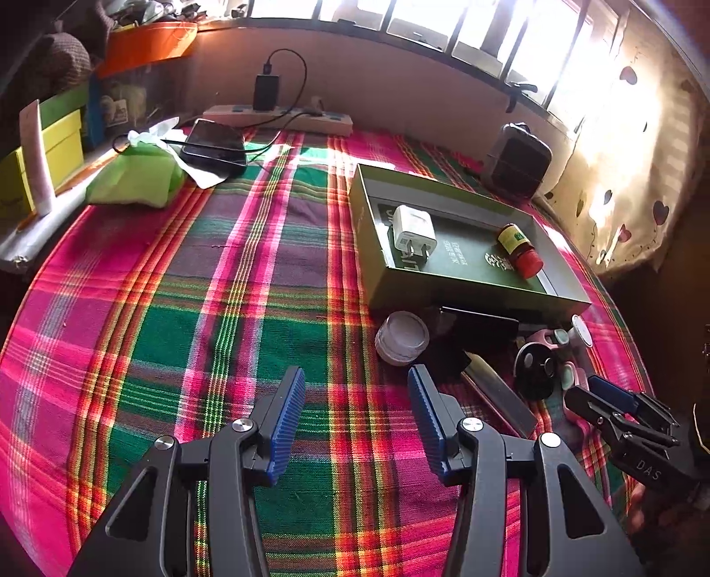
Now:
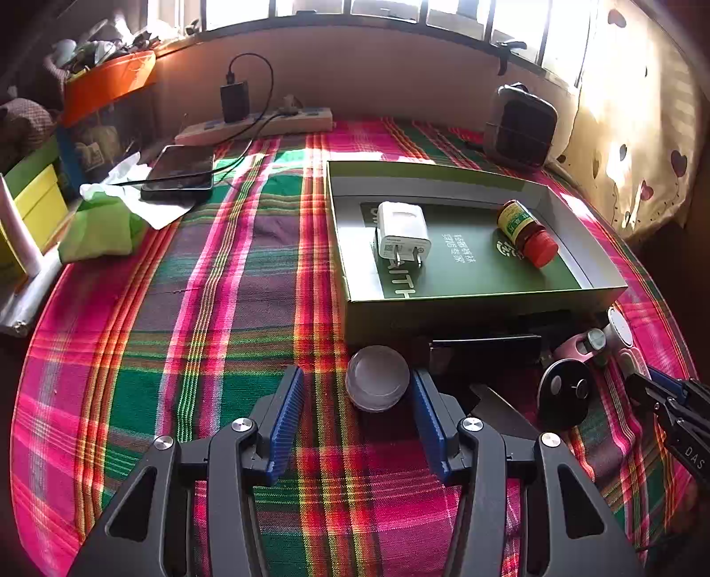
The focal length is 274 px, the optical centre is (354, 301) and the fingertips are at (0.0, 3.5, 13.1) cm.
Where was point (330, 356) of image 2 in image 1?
[357, 315]
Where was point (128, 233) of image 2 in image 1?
[167, 187]
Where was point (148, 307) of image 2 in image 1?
[184, 255]
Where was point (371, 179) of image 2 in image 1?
[390, 186]
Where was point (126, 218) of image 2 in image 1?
[169, 172]
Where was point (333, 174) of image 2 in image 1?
[363, 175]
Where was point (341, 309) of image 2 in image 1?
[366, 280]
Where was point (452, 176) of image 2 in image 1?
[456, 195]
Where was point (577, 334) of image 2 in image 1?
[546, 329]
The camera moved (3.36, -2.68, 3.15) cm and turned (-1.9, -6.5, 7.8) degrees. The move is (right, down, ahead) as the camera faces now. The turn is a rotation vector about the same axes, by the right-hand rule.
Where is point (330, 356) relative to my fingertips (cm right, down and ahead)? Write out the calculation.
Match in image 1: (357, 315)
Lens distortion: small
Corrected for the turn = (357, 315) rotated by (1.9, 6.5, -7.8) degrees = (389, 303)
Disparity in x = 389 − 330 = 59 px
Pixels from centre = 389 − 354 = 35 px
Depth = (focal length × move right − pixels from centre × move ahead) ÷ disparity = (274 × 3.36 − 35 × 3.15) ÷ 59 = (920.64 − 110.25) ÷ 59 = 810.39 ÷ 59 = 13.7 cm
Right of the camera = (x − centre x) × depth ÷ focal length = (330 − 354) × 13.7 ÷ 274 = -1.2 cm
Down from the camera = (y − centre y) × depth ÷ focal length = (356 − 301) × 13.7 ÷ 274 = 2.8 cm
Offset = (right, down, depth) − fingertips = (-1.2, 2.8, 13.7) − (0.0, 3.5, 13.1) = (-1.2, -0.7, 0.6) cm
If I closed now, would that point be between the fingertips? maybe
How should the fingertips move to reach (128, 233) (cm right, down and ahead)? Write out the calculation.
Match in image 1: (167, 187)
Lens distortion: too large to triangulate
Depth by eye ≈ 16.0 cm
Right of the camera ≈ -18.2 cm
Down from the camera ≈ -5.5 cm
Offset = (right, down, depth) − fingertips = (-18.2, -5.5, 16.0) − (0.0, 3.5, 13.1) = (-18.2, -9.0, 2.9) cm
If I closed now, would that point be between the fingertips? no
